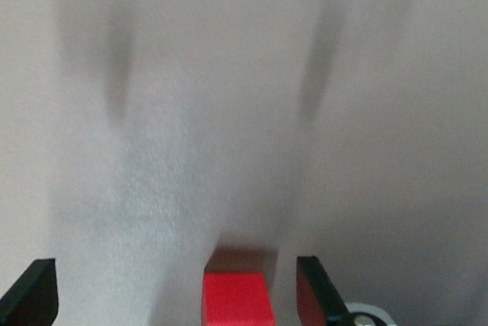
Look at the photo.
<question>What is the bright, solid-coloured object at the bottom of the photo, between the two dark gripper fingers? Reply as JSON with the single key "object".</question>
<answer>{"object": "red cube"}</answer>
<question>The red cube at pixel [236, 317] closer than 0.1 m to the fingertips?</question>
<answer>Yes.</answer>
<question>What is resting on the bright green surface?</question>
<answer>The surface is grey, not green.</answer>
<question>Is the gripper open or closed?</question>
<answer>It's open.</answer>
